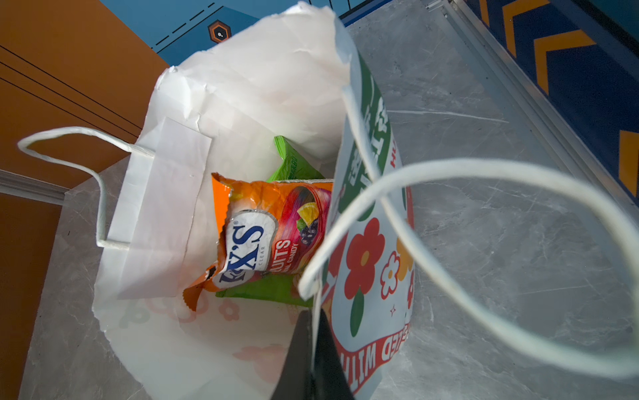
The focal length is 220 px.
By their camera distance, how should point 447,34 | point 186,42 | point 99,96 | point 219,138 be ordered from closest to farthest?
point 219,138 < point 447,34 < point 186,42 < point 99,96

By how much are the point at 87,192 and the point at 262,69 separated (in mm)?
833

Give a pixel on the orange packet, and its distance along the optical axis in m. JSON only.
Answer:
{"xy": [270, 232], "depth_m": 0.148}

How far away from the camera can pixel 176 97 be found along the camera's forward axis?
0.186 meters

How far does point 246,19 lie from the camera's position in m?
0.450

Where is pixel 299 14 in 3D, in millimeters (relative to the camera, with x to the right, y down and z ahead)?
(-6, -78, 104)

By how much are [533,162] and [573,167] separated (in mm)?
55

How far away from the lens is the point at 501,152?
307mm

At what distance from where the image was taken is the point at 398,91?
39.4cm

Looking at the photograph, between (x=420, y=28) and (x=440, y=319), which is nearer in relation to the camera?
(x=440, y=319)

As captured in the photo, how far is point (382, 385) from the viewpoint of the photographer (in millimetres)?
277

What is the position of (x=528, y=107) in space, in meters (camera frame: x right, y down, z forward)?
(0.322, -0.120, 0.332)

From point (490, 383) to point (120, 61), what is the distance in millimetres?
773

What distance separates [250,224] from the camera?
0.144 meters

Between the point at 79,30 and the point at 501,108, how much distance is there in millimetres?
720

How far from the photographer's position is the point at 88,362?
467mm

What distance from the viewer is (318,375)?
0.210ft
